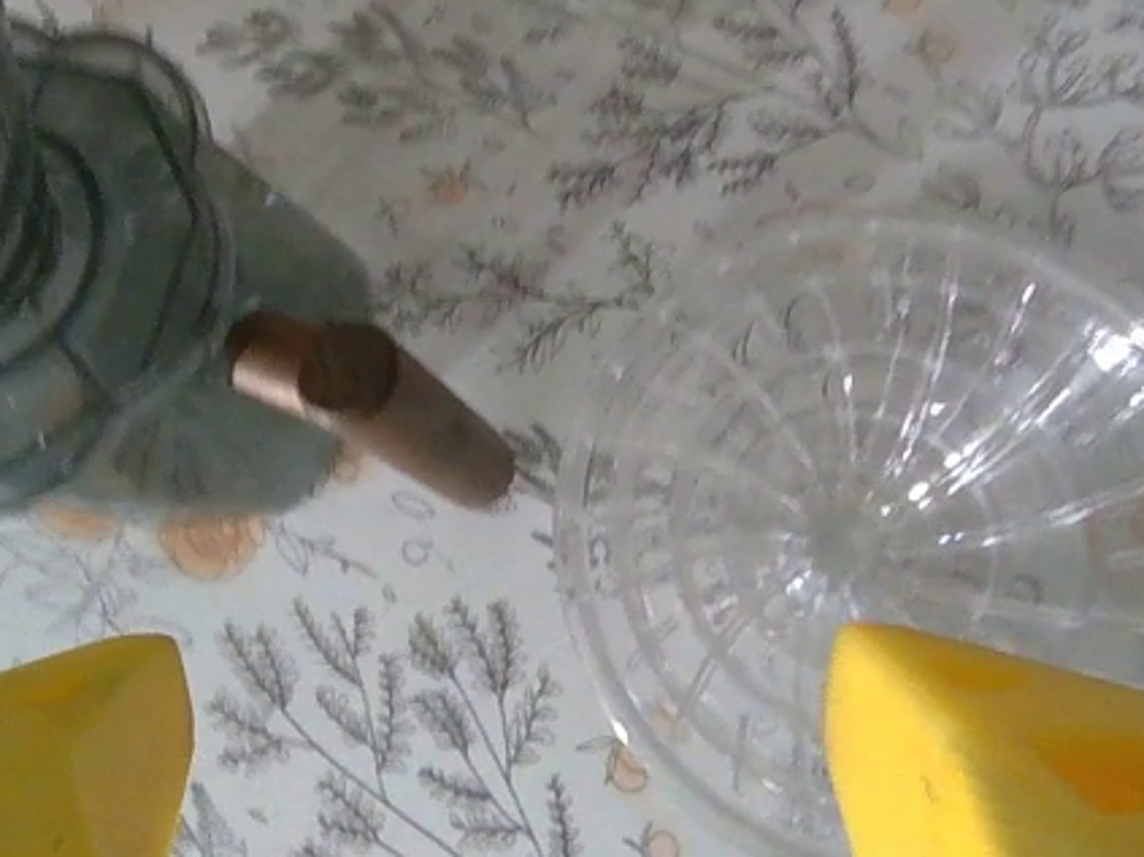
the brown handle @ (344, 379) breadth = 0.02 m
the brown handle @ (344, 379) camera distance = 0.18 m
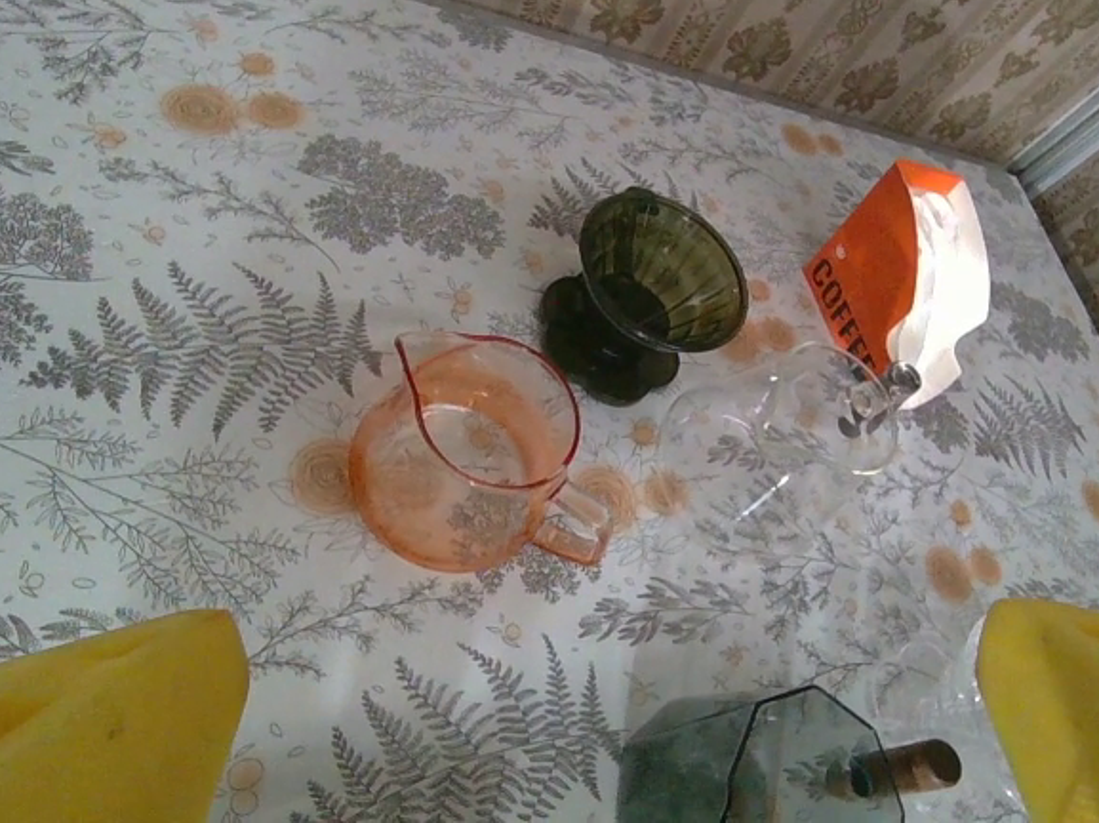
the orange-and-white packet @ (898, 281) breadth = 0.12 m
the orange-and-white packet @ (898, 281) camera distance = 0.50 m
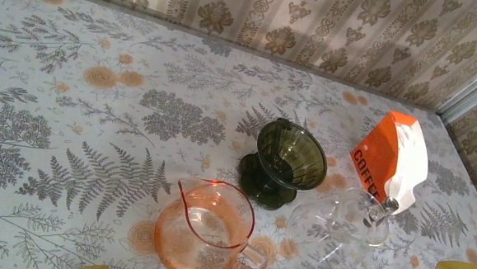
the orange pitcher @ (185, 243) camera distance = 0.37 m
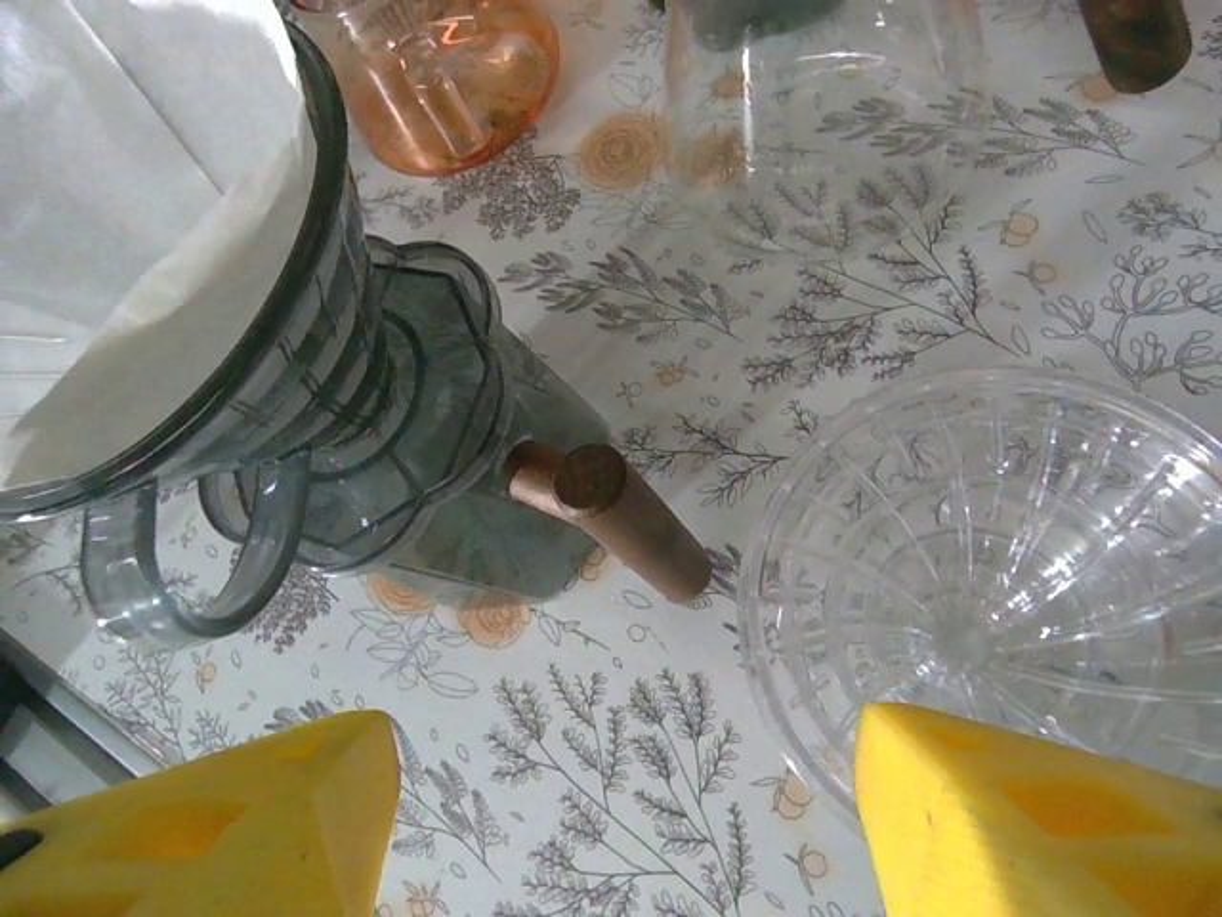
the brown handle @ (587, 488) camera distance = 0.17 m
